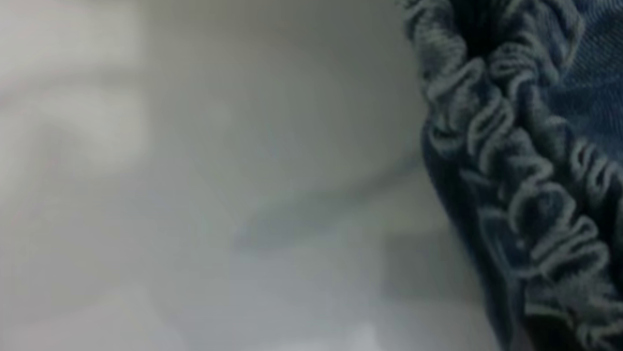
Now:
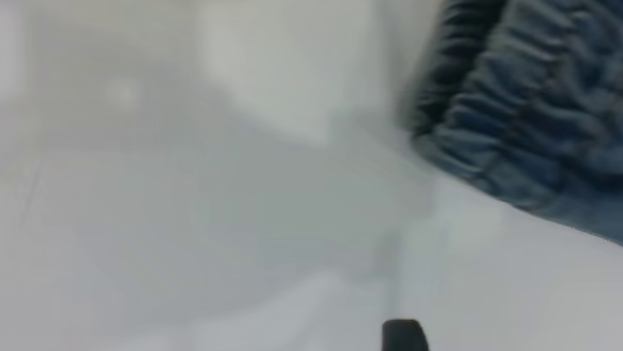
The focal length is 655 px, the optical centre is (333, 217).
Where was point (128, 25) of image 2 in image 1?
out of view
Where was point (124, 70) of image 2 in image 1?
out of view
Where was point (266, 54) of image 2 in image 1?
out of view
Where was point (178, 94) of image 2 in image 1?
out of view
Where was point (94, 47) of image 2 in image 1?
out of view
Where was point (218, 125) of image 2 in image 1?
out of view
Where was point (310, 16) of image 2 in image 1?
out of view
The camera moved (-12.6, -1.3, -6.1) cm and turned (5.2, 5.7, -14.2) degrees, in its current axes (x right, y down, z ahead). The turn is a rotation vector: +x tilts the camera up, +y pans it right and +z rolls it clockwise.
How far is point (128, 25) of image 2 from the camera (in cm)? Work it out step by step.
Match in image 1: out of view, so can't triangulate
Depth ~ 17.0 cm
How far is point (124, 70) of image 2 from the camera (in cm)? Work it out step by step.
Match in image 1: out of view, so can't triangulate
Depth ~ 17.1 cm
